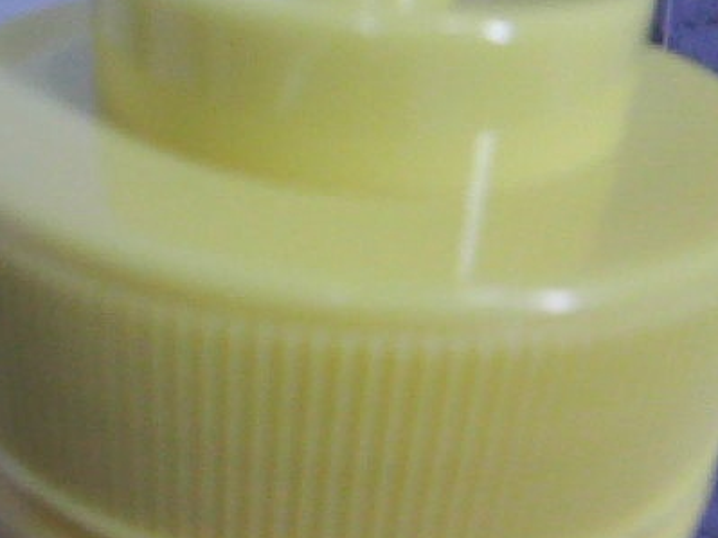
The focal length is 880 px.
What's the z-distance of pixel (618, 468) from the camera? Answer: 0.063 meters
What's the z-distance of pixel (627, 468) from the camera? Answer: 0.064 meters
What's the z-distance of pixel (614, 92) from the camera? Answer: 0.073 meters
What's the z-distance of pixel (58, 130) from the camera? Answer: 0.056 meters
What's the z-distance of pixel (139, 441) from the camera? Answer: 0.050 meters
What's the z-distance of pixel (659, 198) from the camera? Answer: 0.069 meters
